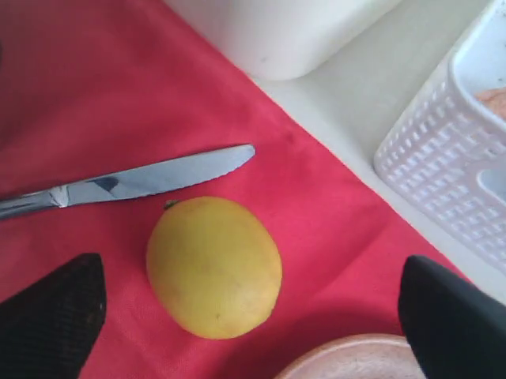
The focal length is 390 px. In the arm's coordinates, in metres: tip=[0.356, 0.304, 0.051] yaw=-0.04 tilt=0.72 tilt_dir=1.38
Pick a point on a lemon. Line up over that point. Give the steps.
Lemon: pixel (215, 260)
Where the gripper would land: (243, 288)
Offset right in the image ~ -0.011 m
Offset up in the image ~ 0.010 m
Image right, in the arm's axes = (cos(yaw), sin(yaw)) = (cos(-0.04), sin(-0.04)) = (0.999, -0.040)
Image up, in the arm's axes = (-sin(yaw), cos(yaw)) = (0.040, 0.999)
Move = offset right * image right + offset up * image up = -0.011 * (0.999, -0.040) + 0.010 * (0.040, 0.999) = (-0.011, 0.010) m
Goal = tip + move = (0.356, 0.304) + (-0.011, 0.010) = (0.345, 0.314) m
Length of the move = sqrt((-0.011)**2 + 0.010**2) = 0.015 m
Lined up before the move (within 0.02 m)? 0.015 < 0.02, so yes
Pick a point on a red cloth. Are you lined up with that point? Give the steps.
Red cloth: pixel (111, 86)
Where the gripper would land: (243, 288)
Offset right in the image ~ -0.070 m
Offset up in the image ~ 0.112 m
Image right, in the arm's axes = (cos(yaw), sin(yaw)) = (cos(-0.04), sin(-0.04)) = (0.999, -0.040)
Image up, in the arm's axes = (-sin(yaw), cos(yaw)) = (0.040, 0.999)
Move = offset right * image right + offset up * image up = -0.070 * (0.999, -0.040) + 0.112 * (0.040, 0.999) = (-0.065, 0.115) m
Goal = tip + move = (0.356, 0.304) + (-0.065, 0.115) = (0.291, 0.419) m
Length of the move = sqrt((-0.065)**2 + 0.115**2) = 0.132 m
Lined up (within 0.02 m)? 0.132 >= 0.02, so no
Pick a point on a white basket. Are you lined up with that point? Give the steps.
White basket: pixel (441, 157)
Where the gripper would land: (243, 288)
Offset right in the image ~ 0.092 m
Offset up in the image ~ 0.061 m
Image right, in the arm's axes = (cos(yaw), sin(yaw)) = (cos(-0.04), sin(-0.04)) = (0.999, -0.040)
Image up, in the arm's axes = (-sin(yaw), cos(yaw)) = (0.040, 0.999)
Move = offset right * image right + offset up * image up = 0.092 * (0.999, -0.040) + 0.061 * (0.040, 0.999) = (0.094, 0.057) m
Goal = tip + move = (0.356, 0.304) + (0.094, 0.057) = (0.450, 0.361) m
Length of the move = sqrt(0.094**2 + 0.057**2) = 0.110 m
Lined up (within 0.02 m)? 0.110 >= 0.02, so no
